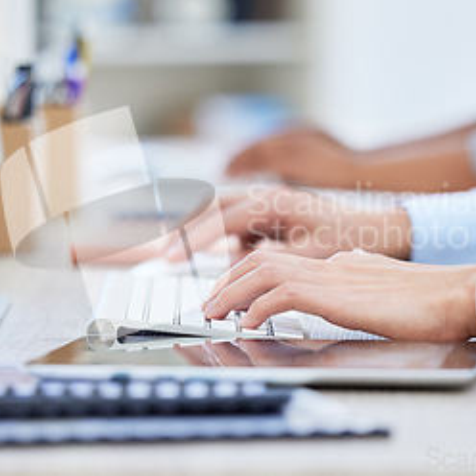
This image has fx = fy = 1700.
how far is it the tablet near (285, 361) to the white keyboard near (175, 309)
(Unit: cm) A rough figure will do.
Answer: 12
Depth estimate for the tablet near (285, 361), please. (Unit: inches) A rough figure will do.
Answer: 34
